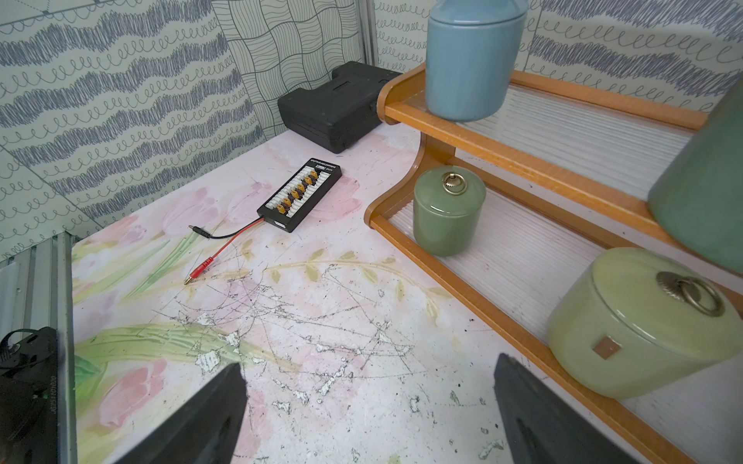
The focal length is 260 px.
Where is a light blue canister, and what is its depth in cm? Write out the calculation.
Location: (476, 29)
Edge pixels: (426, 59), (515, 60)
Size in pixels = √((515 - 426)² + (60 - 59)²) = 89 px
True size ≈ 7.1 cm
Distance = focal length × true size / size in pixels = 260 × 7.1 / 89 = 20.7 cm
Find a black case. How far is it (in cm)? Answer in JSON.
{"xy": [331, 113], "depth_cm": 48.2}
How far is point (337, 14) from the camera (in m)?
0.595
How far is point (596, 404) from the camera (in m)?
0.208
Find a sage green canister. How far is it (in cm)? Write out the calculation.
Location: (450, 189)
Edge pixels: (446, 255), (451, 166)
Size in pixels = √((451 - 446)² + (255 - 166)²) = 89 px
True size ≈ 9.5 cm
Distance = focal length × true size / size in pixels = 260 × 9.5 / 89 = 27.8 cm
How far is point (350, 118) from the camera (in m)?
0.485
